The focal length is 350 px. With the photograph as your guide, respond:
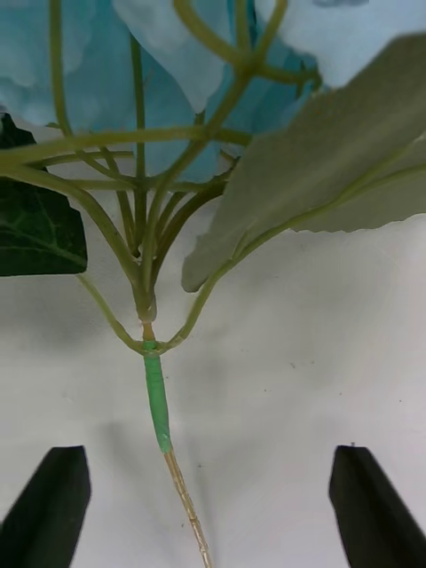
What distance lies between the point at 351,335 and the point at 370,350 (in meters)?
0.010

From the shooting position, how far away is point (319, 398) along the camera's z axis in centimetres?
13.0

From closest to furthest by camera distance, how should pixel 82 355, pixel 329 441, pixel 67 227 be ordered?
pixel 67 227
pixel 82 355
pixel 329 441

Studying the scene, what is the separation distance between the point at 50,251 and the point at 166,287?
4.3 centimetres

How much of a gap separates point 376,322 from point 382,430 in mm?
49

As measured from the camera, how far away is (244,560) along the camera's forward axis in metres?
0.152

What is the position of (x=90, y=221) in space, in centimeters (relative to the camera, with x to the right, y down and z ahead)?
(-3.5, -1.8, 10.0)

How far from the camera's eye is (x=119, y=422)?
0.403 feet

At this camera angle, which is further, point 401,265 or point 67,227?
point 401,265

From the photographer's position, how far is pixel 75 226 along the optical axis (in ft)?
0.252

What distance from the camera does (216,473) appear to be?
0.443 ft

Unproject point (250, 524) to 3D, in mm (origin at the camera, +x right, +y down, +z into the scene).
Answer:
(17, 102, 146)

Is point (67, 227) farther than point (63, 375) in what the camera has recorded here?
No

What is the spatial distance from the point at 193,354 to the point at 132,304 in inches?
1.05

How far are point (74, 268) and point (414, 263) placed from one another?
4.22 inches

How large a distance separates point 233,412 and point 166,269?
59 millimetres

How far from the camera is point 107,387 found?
11.8 centimetres

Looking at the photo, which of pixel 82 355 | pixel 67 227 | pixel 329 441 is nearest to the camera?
pixel 67 227

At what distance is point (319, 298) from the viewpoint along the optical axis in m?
0.117

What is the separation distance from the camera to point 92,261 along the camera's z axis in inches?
4.12

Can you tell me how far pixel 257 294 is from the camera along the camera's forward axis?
0.375 feet

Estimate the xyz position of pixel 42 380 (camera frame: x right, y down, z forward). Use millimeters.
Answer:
(-56, 32, 115)

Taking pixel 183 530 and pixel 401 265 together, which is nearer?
pixel 401 265
